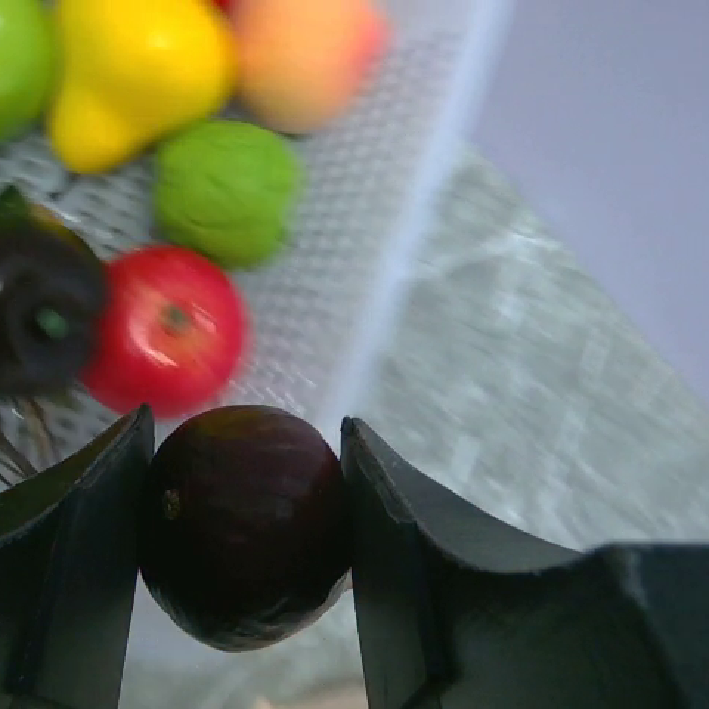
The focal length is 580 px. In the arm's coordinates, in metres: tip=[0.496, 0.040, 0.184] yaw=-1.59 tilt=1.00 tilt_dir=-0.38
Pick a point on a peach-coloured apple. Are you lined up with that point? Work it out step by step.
Peach-coloured apple: pixel (300, 59)
Spot straight below the gripper: (251, 426)
Error right in the picture ≈ 0.063 m
Error up in the picture ≈ 0.154 m
Picture right, in the arm's axes = (cos(yaw), sin(yaw)) = (cos(-1.59), sin(-1.59)) = (-0.019, -1.000)
Picture up, in the arm's axes = (-sin(yaw), cos(yaw)) = (1.000, -0.019)
Move = error right × picture right + error up × picture up = 0.063 × (-0.019, -1.000) + 0.154 × (1.000, -0.019) = (0.153, -0.066) m
New position = tip + move = (0.496, 0.040) + (0.153, -0.066) = (0.649, -0.026) m
Length of the move = √(0.153² + (-0.066)²) = 0.167 m
Lined up (within 0.02 m)? 0.167 ≥ 0.02, so no
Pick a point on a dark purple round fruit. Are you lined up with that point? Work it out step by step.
Dark purple round fruit: pixel (242, 547)
Spot straight below the gripper: (251, 426)
Error right in the picture ≈ -0.018 m
Error up in the picture ≈ -0.019 m
Picture right, in the arm's axes = (cos(yaw), sin(yaw)) = (cos(-1.59), sin(-1.59)) = (-0.019, -1.000)
Picture up, in the arm's axes = (-sin(yaw), cos(yaw)) = (1.000, -0.019)
Move = error right × picture right + error up × picture up = -0.018 × (-0.019, -1.000) + (-0.019) × (1.000, -0.019) = (-0.019, 0.018) m
New position = tip + move = (0.496, 0.040) + (-0.019, 0.018) = (0.477, 0.058) m
Length of the move = √((-0.019)² + 0.018²) = 0.026 m
Lined up (within 0.02 m)? 0.026 ≥ 0.02, so no
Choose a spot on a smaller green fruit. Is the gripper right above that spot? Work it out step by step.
Smaller green fruit: pixel (228, 189)
Spot straight below the gripper: (251, 426)
Error right in the picture ≈ 0.031 m (measured in the arm's xy plane; from this camera angle, the point appears left of the landing spot)
Error up in the picture ≈ 0.092 m
Picture right, in the arm's axes = (cos(yaw), sin(yaw)) = (cos(-1.59), sin(-1.59)) = (-0.019, -1.000)
Picture up, in the arm's axes = (-sin(yaw), cos(yaw)) = (1.000, -0.019)
Move = error right × picture right + error up × picture up = 0.031 × (-0.019, -1.000) + 0.092 × (1.000, -0.019) = (0.091, -0.033) m
New position = tip + move = (0.496, 0.040) + (0.091, -0.033) = (0.587, 0.007) m
Length of the move = √(0.091² + (-0.033)²) = 0.097 m
Lined up (within 0.02 m)? 0.097 ≥ 0.02, so no
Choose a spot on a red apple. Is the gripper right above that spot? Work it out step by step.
Red apple: pixel (164, 330)
Spot straight below the gripper: (251, 426)
Error right in the picture ≈ 0.002 m
Error up in the picture ≈ 0.031 m
Picture right, in the arm's axes = (cos(yaw), sin(yaw)) = (cos(-1.59), sin(-1.59)) = (-0.019, -1.000)
Picture up, in the arm's axes = (-sin(yaw), cos(yaw)) = (1.000, -0.019)
Move = error right × picture right + error up × picture up = 0.002 × (-0.019, -1.000) + 0.031 × (1.000, -0.019) = (0.031, -0.003) m
New position = tip + move = (0.496, 0.040) + (0.031, -0.003) = (0.527, 0.037) m
Length of the move = √(0.031² + (-0.003)²) = 0.031 m
Lined up (within 0.02 m)? 0.031 ≥ 0.02, so no
